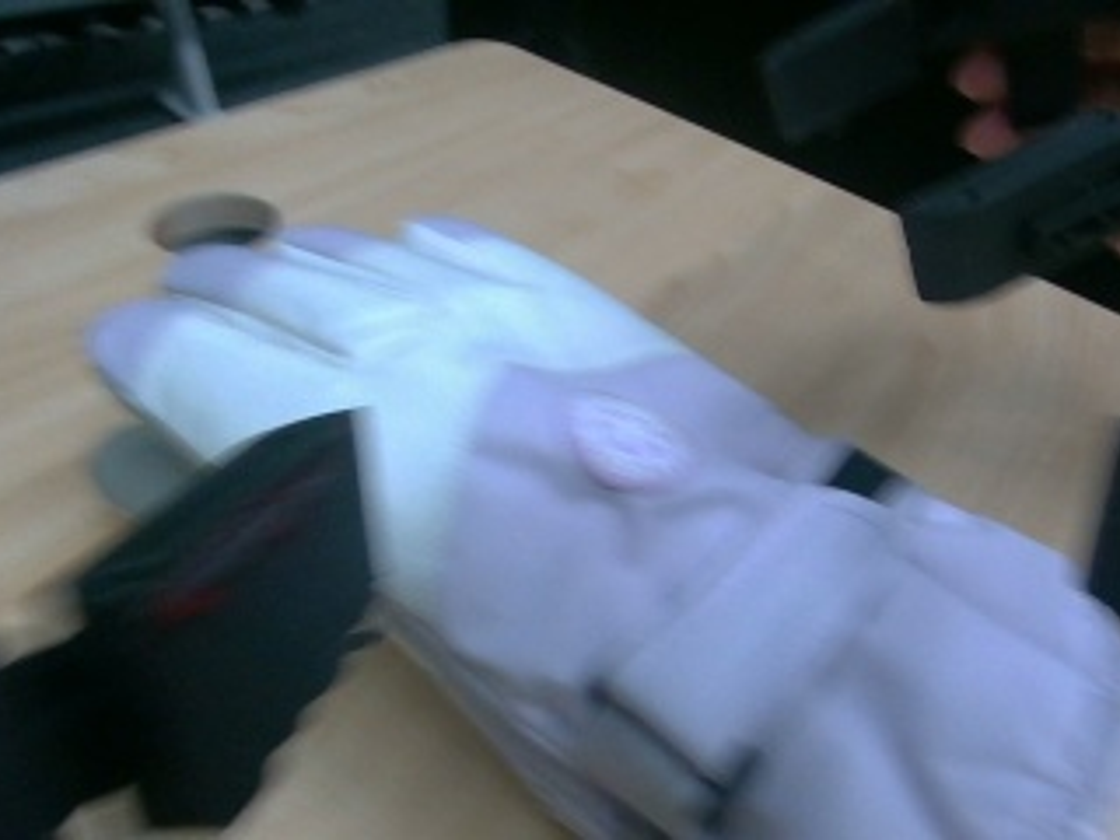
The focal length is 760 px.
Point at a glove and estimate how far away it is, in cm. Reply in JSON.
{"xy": [757, 652], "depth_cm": 13.8}
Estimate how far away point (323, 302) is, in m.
0.18
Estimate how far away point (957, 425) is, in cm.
29.5
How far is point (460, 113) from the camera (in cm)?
42.2
